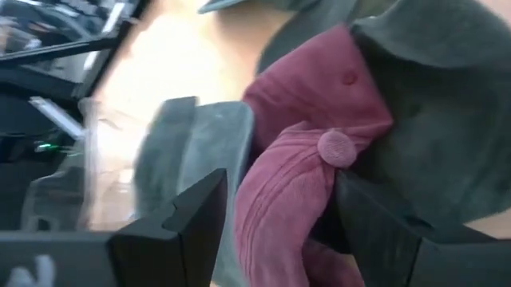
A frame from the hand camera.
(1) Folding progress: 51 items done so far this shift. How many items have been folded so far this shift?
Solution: 51 items
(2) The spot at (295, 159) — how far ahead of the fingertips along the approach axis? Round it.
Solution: In the pointing direction, the distance still to close between the jaws and the spot at (295, 159) is 0.01 metres.
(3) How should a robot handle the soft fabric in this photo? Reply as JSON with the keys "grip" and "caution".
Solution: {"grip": "pinch a fold of the cloth gently between the fingers", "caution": "lift slowly so it does not drag nearby cloth along"}
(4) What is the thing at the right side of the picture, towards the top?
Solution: It is a piece of dark grey-green fabric with folds in it.
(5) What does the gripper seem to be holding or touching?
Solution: The gripper's dark fingers seem to be closed around a bunched-up maroon cloth item.
